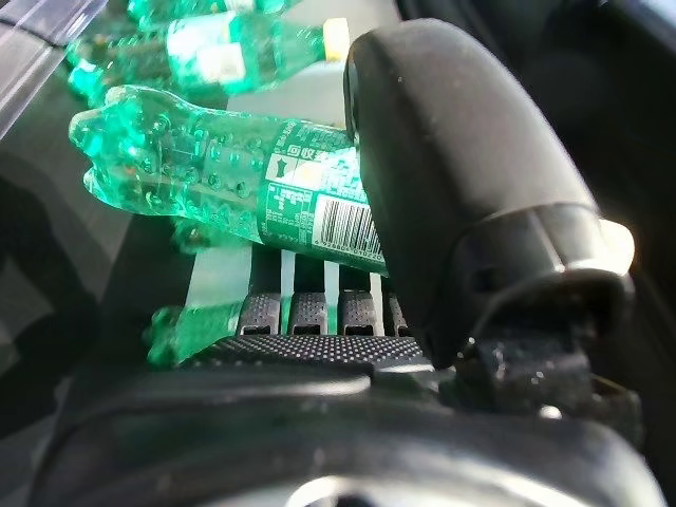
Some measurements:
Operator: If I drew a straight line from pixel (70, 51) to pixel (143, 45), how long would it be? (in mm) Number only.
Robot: 61
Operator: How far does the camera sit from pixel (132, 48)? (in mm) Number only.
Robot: 247
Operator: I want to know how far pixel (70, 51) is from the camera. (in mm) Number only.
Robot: 249
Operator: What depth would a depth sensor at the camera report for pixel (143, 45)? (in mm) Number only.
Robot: 246
